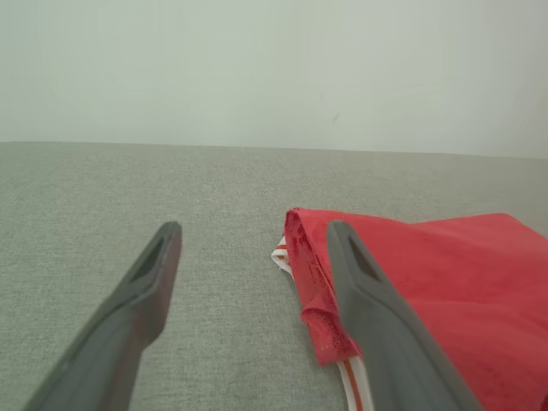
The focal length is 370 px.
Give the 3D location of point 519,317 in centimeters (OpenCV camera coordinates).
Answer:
(13.6, 6.2, 20.3)

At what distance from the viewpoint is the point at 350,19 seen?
1.944 ft

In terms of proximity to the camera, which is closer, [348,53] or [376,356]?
[376,356]

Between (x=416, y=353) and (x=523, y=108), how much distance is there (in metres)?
0.821

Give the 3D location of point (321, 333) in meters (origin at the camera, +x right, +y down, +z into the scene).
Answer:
(0.026, 0.070, 0.197)

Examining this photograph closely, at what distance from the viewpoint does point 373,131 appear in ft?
2.258

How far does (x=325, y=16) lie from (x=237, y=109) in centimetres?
20.0

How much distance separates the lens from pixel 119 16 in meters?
0.530

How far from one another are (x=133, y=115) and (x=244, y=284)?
463mm

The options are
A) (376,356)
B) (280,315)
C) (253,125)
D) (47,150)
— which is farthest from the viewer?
(253,125)

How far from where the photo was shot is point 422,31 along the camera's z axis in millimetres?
622

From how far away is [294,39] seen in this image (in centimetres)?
59.2

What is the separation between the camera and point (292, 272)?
239mm

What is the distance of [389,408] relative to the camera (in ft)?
0.219

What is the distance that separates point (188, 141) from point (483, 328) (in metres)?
0.546

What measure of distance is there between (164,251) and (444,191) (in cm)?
37.5

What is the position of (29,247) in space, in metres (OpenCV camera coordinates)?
(-0.178, 0.031, 0.250)

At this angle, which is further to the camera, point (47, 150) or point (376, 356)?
point (47, 150)

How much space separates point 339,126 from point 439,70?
193mm

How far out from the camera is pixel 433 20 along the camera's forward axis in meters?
0.617

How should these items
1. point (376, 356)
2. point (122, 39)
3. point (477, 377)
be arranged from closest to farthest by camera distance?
point (376, 356)
point (477, 377)
point (122, 39)

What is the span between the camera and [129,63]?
56.2 cm

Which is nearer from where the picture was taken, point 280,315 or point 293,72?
point 280,315
